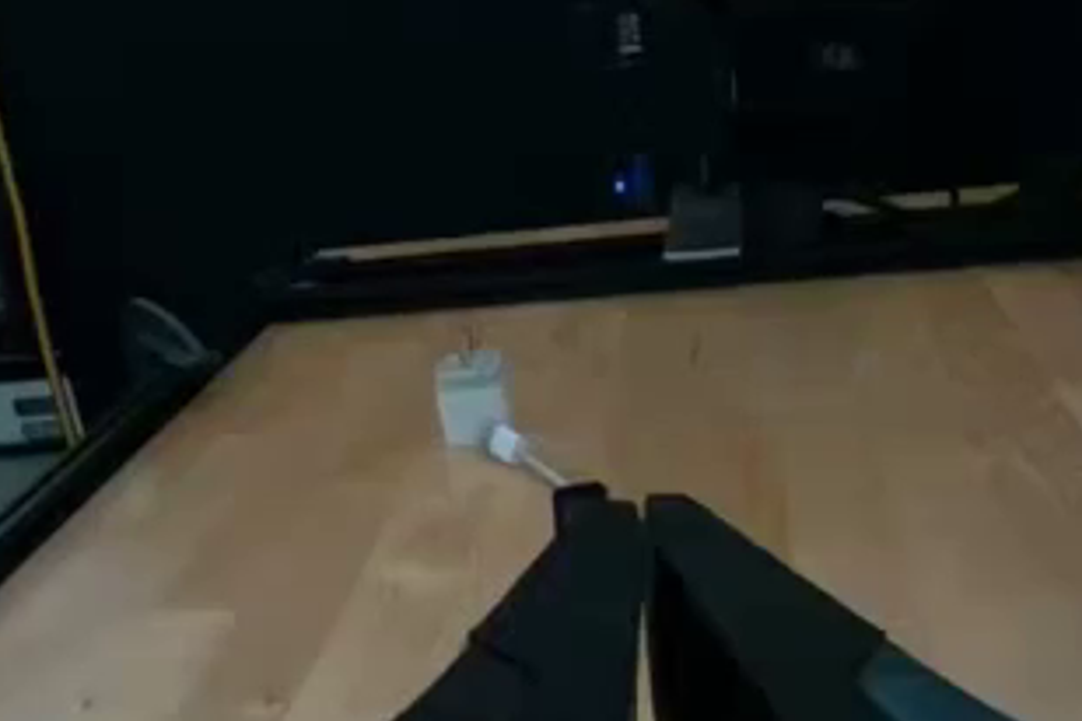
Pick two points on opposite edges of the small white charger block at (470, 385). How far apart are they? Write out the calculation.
Actual span ≈ 4.8 cm
Edge pixels: (467, 351), (476, 445)
Apparent span = sqrt((476 - 467)^2 + (445 - 351)^2) = 94 px
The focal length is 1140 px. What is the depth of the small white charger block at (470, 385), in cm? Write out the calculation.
Depth = focal length * actual span / apparent span = 1140 * 4.8 / 94 = 58.2 cm
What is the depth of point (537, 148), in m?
1.40
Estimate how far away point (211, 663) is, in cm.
42.9
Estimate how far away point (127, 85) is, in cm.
146.4
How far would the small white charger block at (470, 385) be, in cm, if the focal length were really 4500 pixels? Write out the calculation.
Depth = focal length * actual span / apparent span = 4500 * 4.8 / 94 = 229.8 cm
